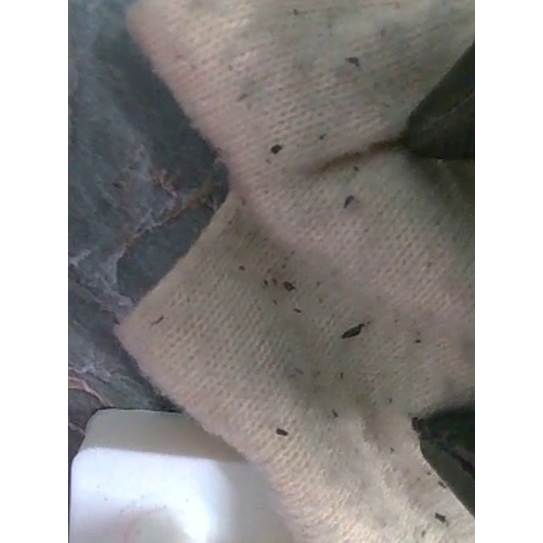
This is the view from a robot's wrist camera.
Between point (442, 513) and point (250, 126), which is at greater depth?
That's point (442, 513).

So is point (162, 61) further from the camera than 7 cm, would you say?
Yes

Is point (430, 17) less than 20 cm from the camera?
Yes

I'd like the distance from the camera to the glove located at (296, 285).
10 cm.

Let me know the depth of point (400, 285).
Its depth is about 10 cm.

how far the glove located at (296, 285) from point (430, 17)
Roughly 5 cm in a straight line.

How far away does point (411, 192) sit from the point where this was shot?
The depth is 10 cm.

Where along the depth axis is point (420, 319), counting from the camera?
I'd say 10 cm.

